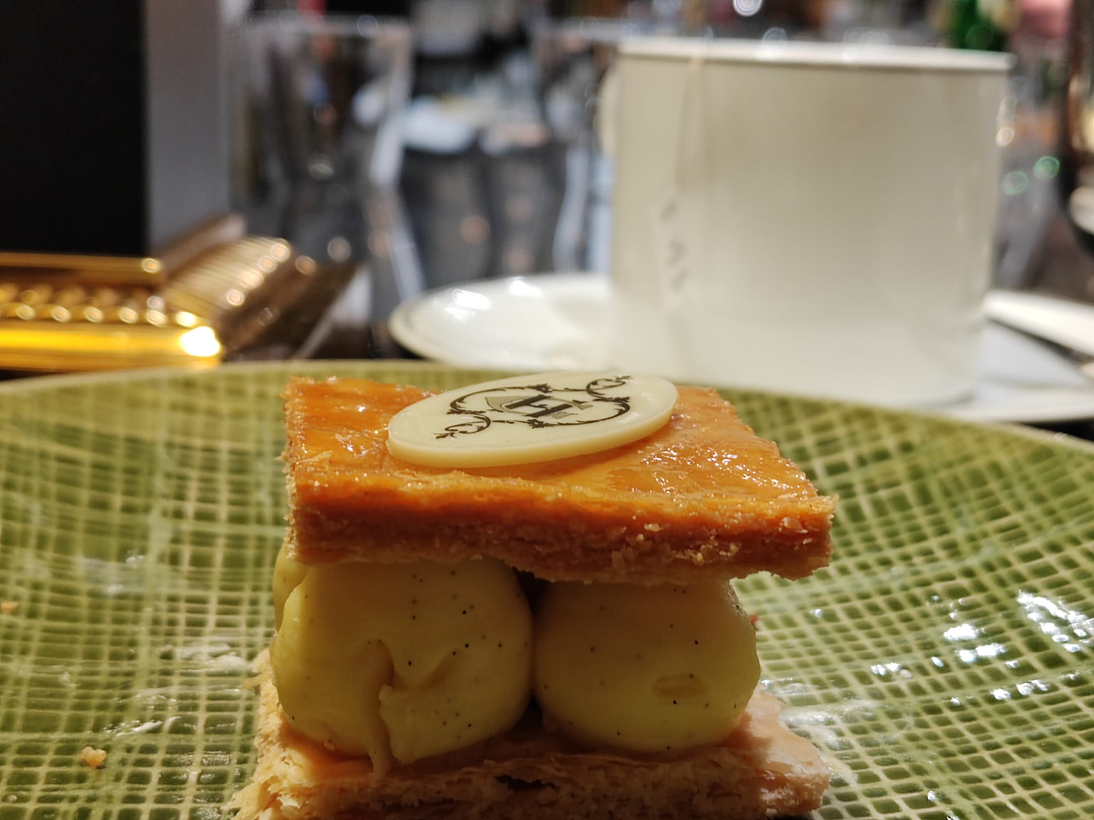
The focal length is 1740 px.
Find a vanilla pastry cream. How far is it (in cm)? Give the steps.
Pixel: (500, 655)
Edge pixels: (274, 652), (756, 668)
Apparent span = √((756 - 274)² + (668 - 652)²) = 482 px
Real span ≈ 5.4 cm
Distance = focal length · real span / apparent span = 1740 · 5.4 / 482 = 19.5 cm
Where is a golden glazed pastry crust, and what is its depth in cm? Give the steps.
Pixel: (553, 505)
Edge pixels: (290, 479), (828, 518)
Apparent span = √((828 - 290)² + (518 - 479)²) = 539 px
Real span ≈ 5.7 cm
Distance = focal length · real span / apparent span = 1740 · 5.7 / 539 = 18.4 cm
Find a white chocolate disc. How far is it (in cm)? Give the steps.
Pixel: (530, 419)
Edge pixels: (388, 439), (674, 399)
Apparent span = √((674 - 388)² + (439 - 399)²) = 289 px
Real span ≈ 3.3 cm
Distance = focal length · real span / apparent span = 1740 · 3.3 / 289 = 19.9 cm
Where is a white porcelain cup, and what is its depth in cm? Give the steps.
Pixel: (804, 213)
Edge pixels: (617, 190), (991, 239)
Apparent span = √((991 - 617)² + (239 - 190)²) = 377 px
Real span ≈ 6.6 cm
Distance = focal length · real span / apparent span = 1740 · 6.6 / 377 = 30.5 cm
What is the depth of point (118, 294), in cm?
30.0
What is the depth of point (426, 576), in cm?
19.1
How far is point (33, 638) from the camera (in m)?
0.215
